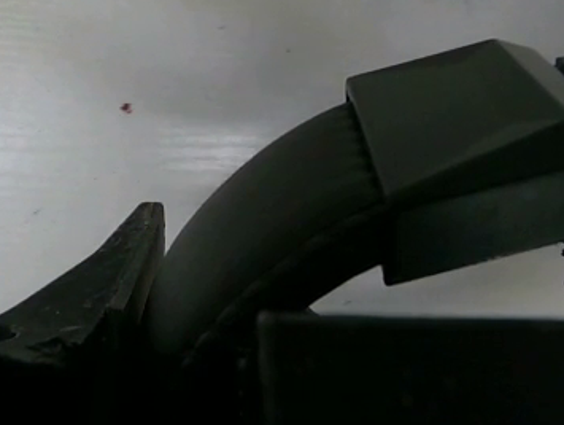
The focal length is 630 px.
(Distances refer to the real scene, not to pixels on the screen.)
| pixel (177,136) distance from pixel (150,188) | 2.5 cm |
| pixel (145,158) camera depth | 24.1 cm |
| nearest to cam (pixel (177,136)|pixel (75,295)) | pixel (75,295) |
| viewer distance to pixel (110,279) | 10.1 cm |
